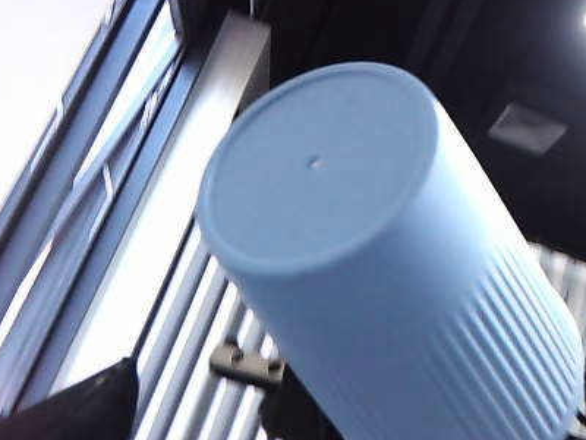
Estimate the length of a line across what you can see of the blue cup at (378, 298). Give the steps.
Actual size ≈ 7.5 cm
Opposite edges: (287, 359), (508, 212)
Size in pixels = sqrt((508 - 287)^2 + (359 - 212)^2) = 265 px
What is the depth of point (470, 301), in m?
0.174
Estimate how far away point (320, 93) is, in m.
0.195
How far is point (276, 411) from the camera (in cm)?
28.7
